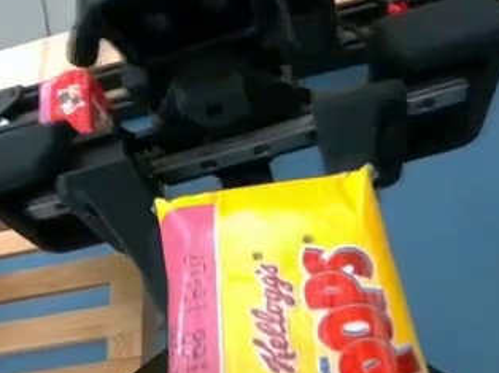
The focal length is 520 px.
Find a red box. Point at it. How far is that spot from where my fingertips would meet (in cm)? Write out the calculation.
Where the fingertips would meet: pixel (281, 355), depth ≈ 11.0 cm
Red box: pixel (72, 94), depth ≈ 39.0 cm
Forward = object depth - fingertip depth = 39.0 - 11.0 = 28.0 cm
Right of the fingertips ≈ -13.3 cm
Down from the fingertips ≈ -14.9 cm
Total distance = sqrt(forward^2 + right^2 + down^2) = sqrt(28.0^2 + (-13.3)^2 + (-14.9)^2) = 34.4 cm
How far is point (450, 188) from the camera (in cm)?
41.0
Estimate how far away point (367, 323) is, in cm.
7.6
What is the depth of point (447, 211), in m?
0.401
